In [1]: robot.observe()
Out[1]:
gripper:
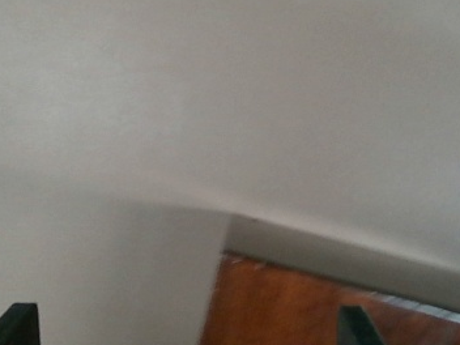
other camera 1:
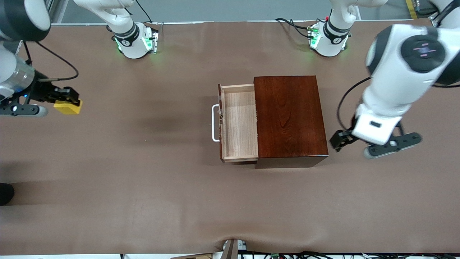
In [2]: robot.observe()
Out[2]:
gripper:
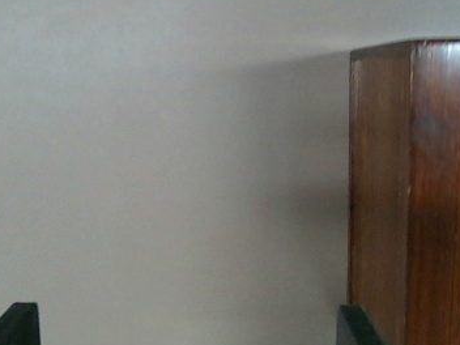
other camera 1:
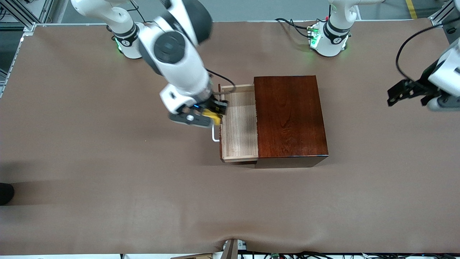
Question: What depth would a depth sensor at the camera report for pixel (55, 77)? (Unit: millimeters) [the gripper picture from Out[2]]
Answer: 589 mm

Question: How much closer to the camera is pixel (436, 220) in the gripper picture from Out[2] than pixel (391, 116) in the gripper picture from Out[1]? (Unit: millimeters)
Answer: 133 mm

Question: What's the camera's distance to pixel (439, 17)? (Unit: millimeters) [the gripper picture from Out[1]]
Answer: 523 mm

